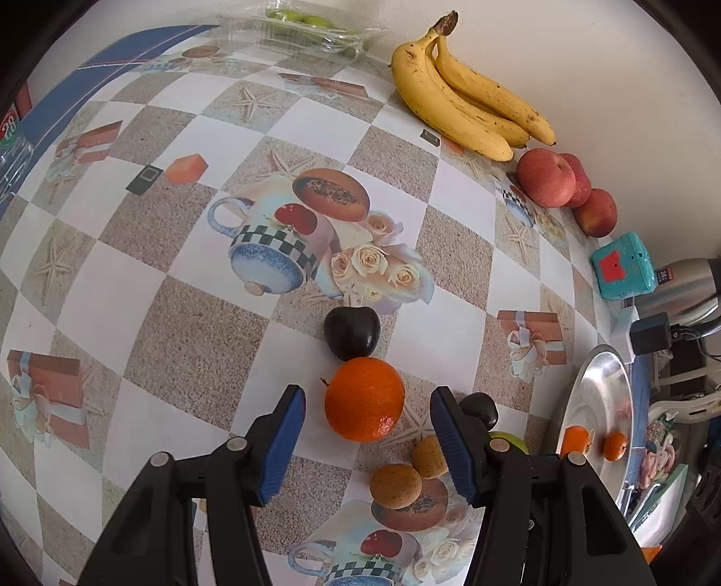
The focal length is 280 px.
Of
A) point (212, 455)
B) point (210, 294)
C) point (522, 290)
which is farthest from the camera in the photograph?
point (522, 290)

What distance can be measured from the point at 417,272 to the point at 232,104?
0.668ft

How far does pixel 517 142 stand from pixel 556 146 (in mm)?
131

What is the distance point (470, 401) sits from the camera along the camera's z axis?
0.15 metres

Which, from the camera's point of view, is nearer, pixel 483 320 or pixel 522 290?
pixel 483 320

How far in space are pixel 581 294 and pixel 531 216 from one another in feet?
0.36

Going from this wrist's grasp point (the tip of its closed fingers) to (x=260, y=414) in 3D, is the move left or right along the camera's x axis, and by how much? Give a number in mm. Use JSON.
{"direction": "left", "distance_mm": 51}

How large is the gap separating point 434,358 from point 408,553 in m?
0.13

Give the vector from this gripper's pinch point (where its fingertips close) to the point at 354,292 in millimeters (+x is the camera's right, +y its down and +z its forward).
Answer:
(-6, -49, 26)

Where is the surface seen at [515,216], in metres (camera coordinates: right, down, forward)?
(0.149, -0.100, 0.233)

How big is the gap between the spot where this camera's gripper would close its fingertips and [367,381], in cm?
2.1

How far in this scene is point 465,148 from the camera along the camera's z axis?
24.1 centimetres

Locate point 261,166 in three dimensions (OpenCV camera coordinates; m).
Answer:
(-0.069, -0.101, 0.155)

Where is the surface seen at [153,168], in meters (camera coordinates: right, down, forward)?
(-0.146, -0.103, 0.128)

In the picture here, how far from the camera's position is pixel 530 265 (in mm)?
222

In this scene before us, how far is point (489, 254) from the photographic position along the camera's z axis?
0.20 meters

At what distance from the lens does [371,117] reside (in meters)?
0.20

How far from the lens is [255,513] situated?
107mm

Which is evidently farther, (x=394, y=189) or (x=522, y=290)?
(x=522, y=290)

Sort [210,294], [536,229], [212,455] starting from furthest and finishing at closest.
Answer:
[536,229] → [210,294] → [212,455]

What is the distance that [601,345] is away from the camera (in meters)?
0.20

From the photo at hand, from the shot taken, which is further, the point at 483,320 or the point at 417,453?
the point at 483,320

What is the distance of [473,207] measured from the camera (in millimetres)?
210

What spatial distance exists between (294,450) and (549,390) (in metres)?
0.21

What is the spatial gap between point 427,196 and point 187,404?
0.684 ft

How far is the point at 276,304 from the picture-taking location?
0.14m

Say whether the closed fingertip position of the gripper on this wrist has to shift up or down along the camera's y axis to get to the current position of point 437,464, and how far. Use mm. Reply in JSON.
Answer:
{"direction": "down", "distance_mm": 43}
